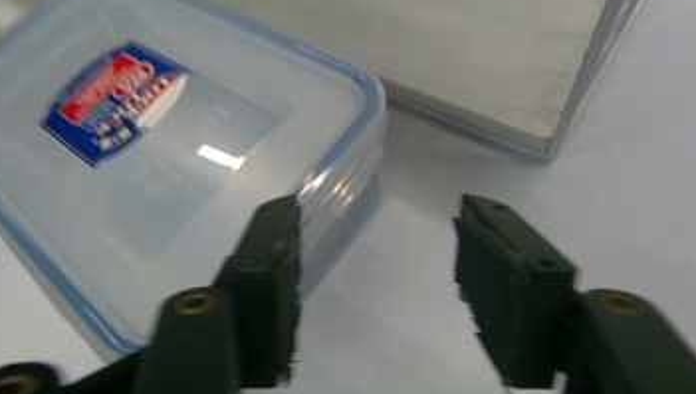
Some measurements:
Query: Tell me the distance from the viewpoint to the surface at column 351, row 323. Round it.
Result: Approximately 18 cm.
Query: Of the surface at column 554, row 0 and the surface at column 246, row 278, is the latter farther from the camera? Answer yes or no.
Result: No.
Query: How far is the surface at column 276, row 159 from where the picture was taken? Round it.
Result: Approximately 15 cm.
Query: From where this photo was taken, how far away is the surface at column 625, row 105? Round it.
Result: Approximately 21 cm.
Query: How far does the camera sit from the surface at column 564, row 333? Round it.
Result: Approximately 7 cm.
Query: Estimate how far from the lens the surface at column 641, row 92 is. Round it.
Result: Approximately 21 cm.
